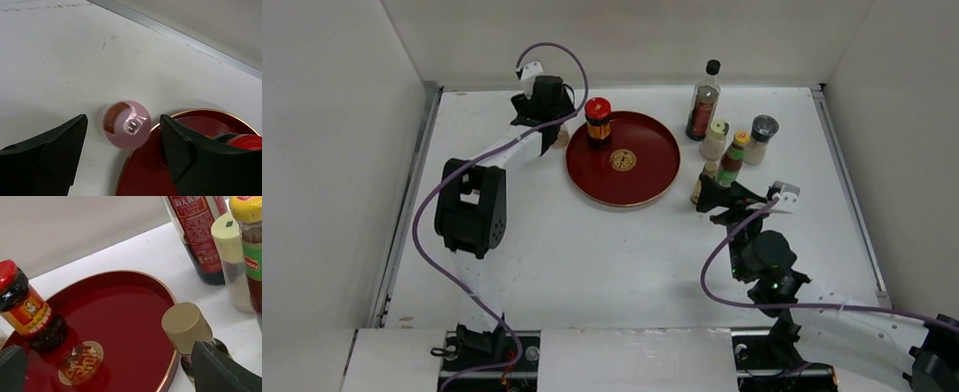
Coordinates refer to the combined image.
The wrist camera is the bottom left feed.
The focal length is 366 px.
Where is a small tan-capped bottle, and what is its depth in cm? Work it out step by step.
Pixel: (188, 329)
Endpoints: (176, 349), (209, 326)
Size in the image = sqrt((209 - 176)^2 + (349 - 326)^2) = 40 px
Actual size: about 2.8 cm
Depth = focal length * actual size / size in the image = 366 * 2.8 / 40 = 25.6 cm
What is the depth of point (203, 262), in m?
0.443
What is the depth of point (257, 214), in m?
0.231
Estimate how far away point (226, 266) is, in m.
0.386
